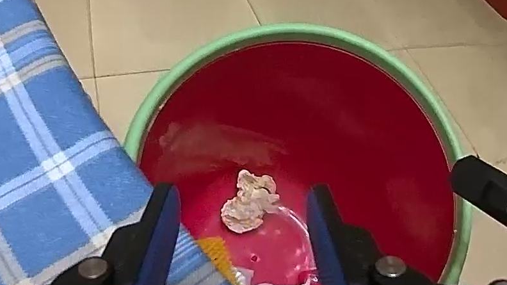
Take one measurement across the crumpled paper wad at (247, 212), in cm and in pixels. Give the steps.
True size: about 7.7 cm
Edges: (238, 233), (266, 175)
Size in pixels = sqrt((266 - 238)^2 + (233 - 175)^2) = 64 px
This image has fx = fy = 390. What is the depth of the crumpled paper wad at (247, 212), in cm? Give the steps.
Depth = focal length * true size / size in pixels = 390 * 7.7 / 64 = 46.9 cm
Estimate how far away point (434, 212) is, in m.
0.273
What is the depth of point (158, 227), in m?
0.096
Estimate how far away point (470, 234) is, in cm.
22.9
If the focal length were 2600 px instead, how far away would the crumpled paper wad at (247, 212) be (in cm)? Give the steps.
Depth = focal length * true size / size in pixels = 2600 * 7.7 / 64 = 312.8 cm
